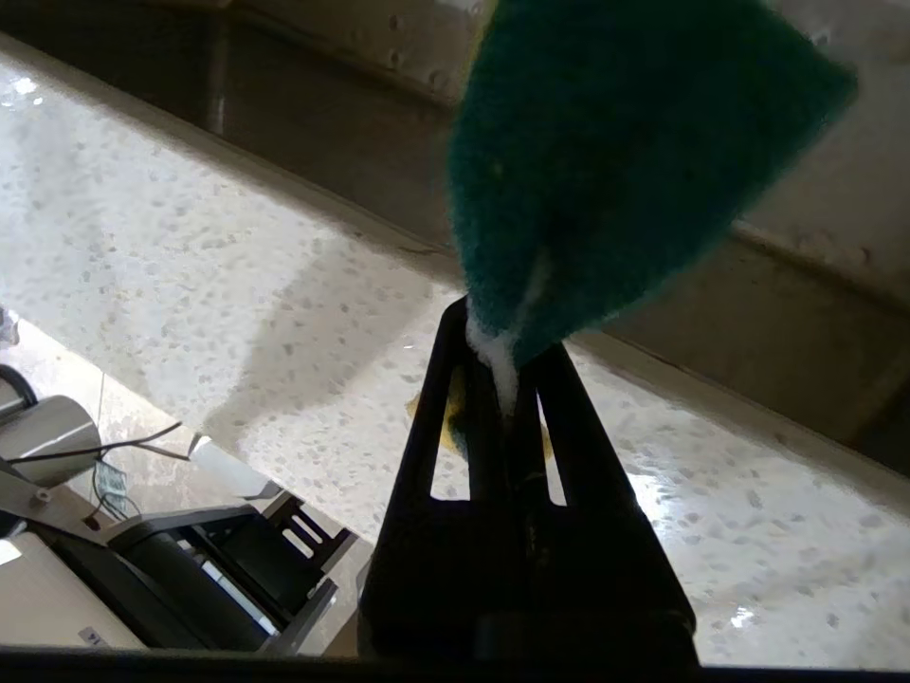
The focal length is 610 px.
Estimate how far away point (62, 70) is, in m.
0.21
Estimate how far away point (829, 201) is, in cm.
30.6
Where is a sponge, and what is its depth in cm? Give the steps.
Location: (625, 160)
Edges: (482, 44), (696, 258)
Apparent size = sqrt((696 - 482)^2 + (258 - 44)^2) = 303 px
Physical size ≈ 4.6 cm
Depth = focal length * physical size / apparent size = 610 * 4.6 / 303 = 9.3 cm
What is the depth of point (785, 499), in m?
0.15
